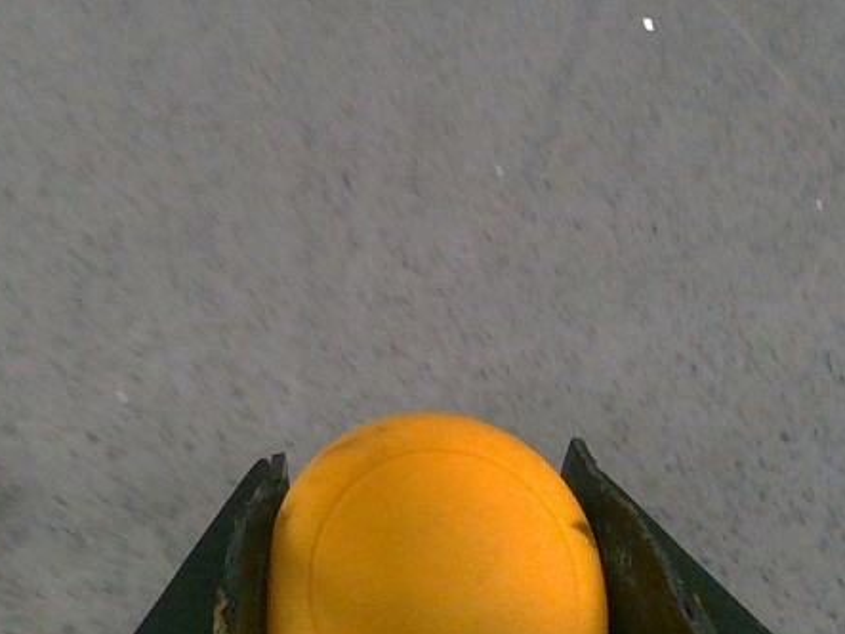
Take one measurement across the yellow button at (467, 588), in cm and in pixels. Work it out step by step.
Physical span ≈ 3.4 cm
Endpoints: (271, 588), (603, 588)
Span in the image = 603 − 271 = 332 px
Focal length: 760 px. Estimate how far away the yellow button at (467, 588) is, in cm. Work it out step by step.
Distance from the camera = focal length × physical span ÷ span in the image = 760 × 3.4 ÷ 332 = 7.8 cm
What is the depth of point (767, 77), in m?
0.366
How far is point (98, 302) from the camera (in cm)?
27.1
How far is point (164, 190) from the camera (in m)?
0.305
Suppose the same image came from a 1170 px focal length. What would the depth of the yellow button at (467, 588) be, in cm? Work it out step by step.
Distance from the camera = focal length × physical span ÷ span in the image = 1170 × 3.4 ÷ 332 = 12.0 cm
